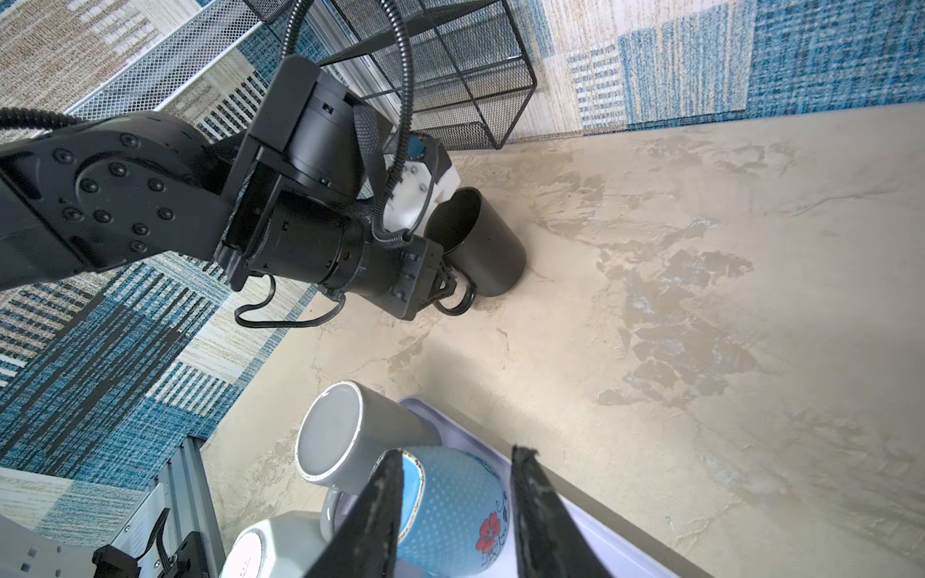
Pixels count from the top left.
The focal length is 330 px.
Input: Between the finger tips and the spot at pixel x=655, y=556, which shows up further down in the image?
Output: The spot at pixel x=655, y=556.
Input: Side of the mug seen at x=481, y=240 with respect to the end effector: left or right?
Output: Right!
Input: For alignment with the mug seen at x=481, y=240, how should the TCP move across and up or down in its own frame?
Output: 2.8 cm to the right, then 2.6 cm down.
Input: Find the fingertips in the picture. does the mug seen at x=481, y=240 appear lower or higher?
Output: Higher.
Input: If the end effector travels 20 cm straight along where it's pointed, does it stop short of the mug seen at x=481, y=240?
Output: Yes.
